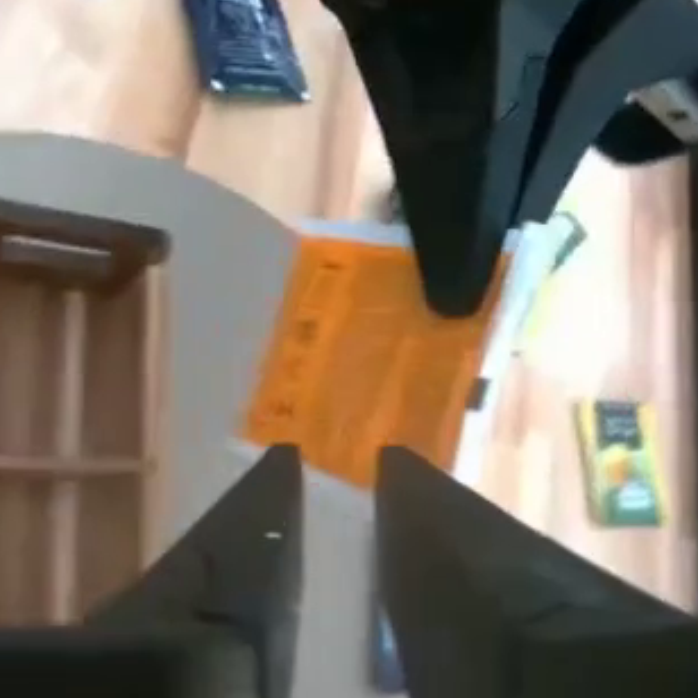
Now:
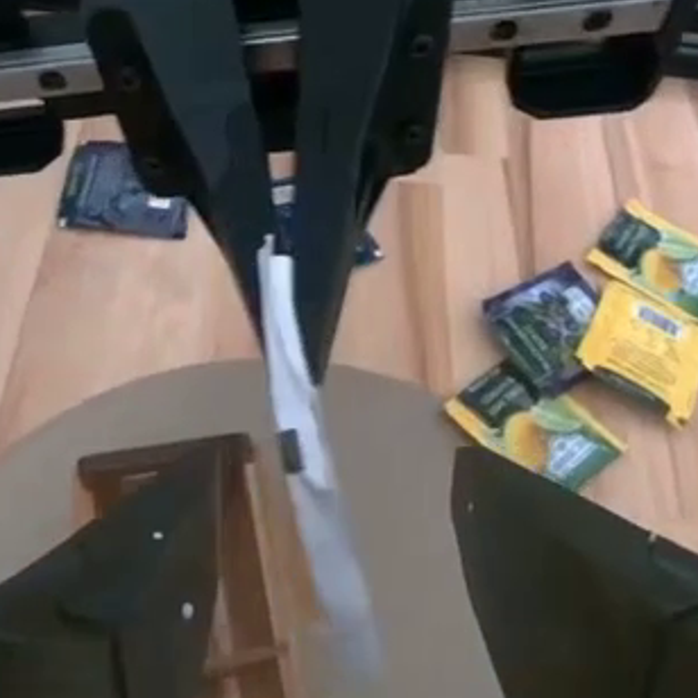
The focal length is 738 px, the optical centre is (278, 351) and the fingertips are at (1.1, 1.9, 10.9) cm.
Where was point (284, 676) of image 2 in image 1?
[146, 495]
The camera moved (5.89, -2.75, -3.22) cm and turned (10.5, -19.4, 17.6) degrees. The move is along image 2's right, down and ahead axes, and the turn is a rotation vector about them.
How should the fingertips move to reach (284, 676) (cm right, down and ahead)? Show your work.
Same point in image 1: (146, 495)
Lens distortion: small
With the camera's turn undone = (146, 495) rotated by (-10.5, 19.4, -17.6) degrees = (470, 640)
Shift in x = 470 - 284 = 186 px
Pixels from centre = 470 - 278 = 192 px
Depth = (focal length * move right - pixels from centre * move ahead) / shift = (738 * 5.89 - 192 * (-3.22)) / 186 = (4346.82 - (-618.24)) / 186 = 4965.06 / 186 = 26.7 cm
Right of the camera = (x - centre x) * depth / focal length = (284 - 278) * 26.7 / 738 = 0.2 cm
Down from the camera = (y - centre y) * depth / focal length = (676 - 351) * 26.7 / 738 = 11.8 cm
Offset = (right, down, depth) - fingertips = (0.2, 11.8, 26.7) - (1.1, 1.9, 10.9) = (-0.9, 9.9, 15.8) cm
If I closed now, would that point be between the fingertips? no
